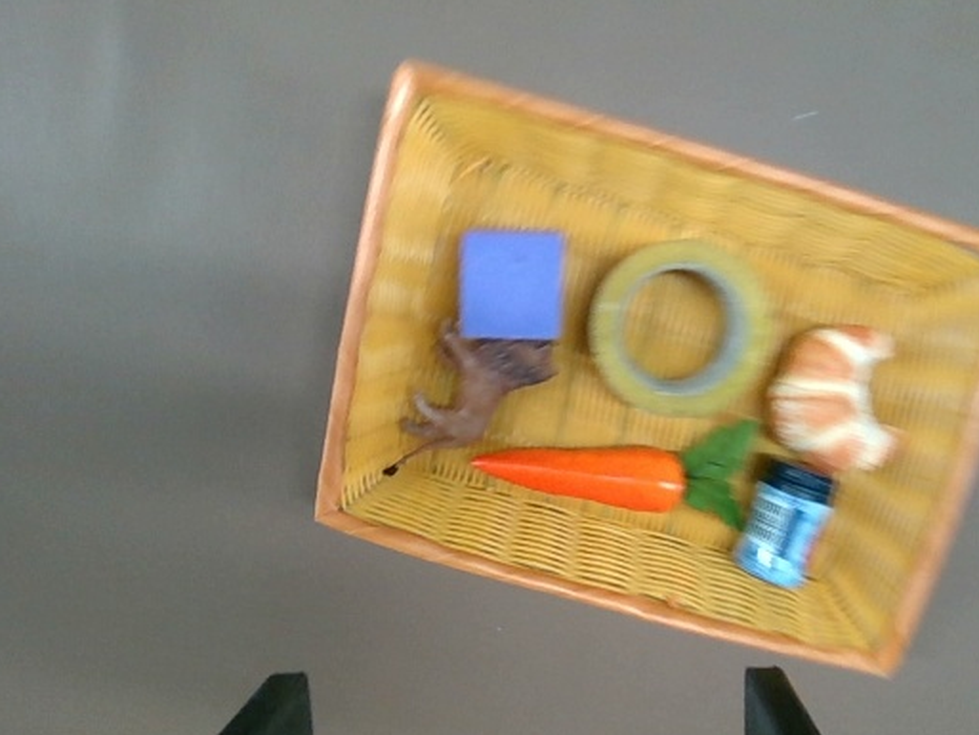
If the length of the brown wicker basket at pixel (474, 151) is found by multiplying the length of the tape by some factor, would a factor bigger than 1 be wrong? no
If you rescaled a life-size picture of the tape to the real size of the brown wicker basket at pixel (474, 151), would it get smaller? no
Would panning the wrist camera slightly right bring the tape nearer the image centre? yes
